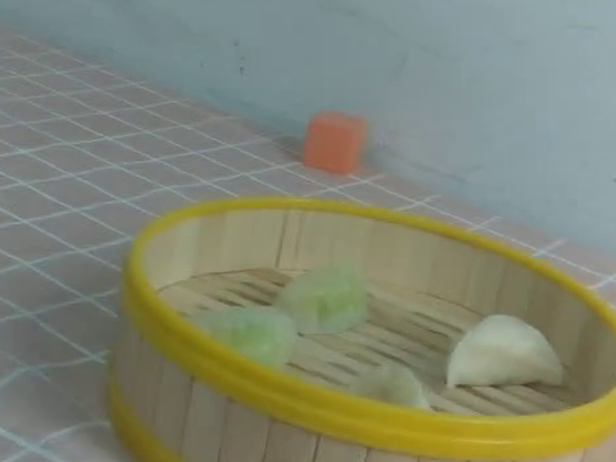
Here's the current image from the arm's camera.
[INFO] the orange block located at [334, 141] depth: 89.1 cm
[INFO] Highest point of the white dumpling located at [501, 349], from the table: 5.6 cm
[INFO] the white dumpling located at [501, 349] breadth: 3.2 cm
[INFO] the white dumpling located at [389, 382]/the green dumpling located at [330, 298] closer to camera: The white dumpling
